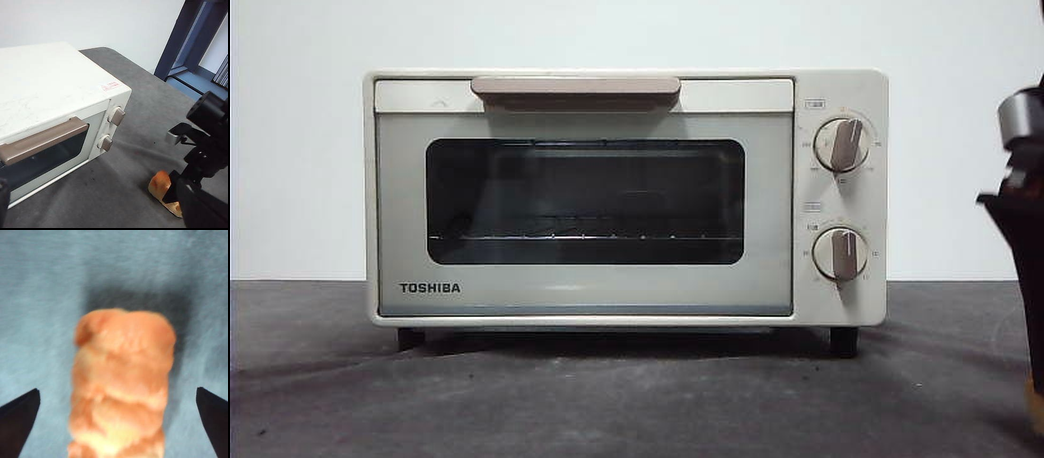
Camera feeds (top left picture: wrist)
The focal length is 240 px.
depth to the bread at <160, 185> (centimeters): 52.2
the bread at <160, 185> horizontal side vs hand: right
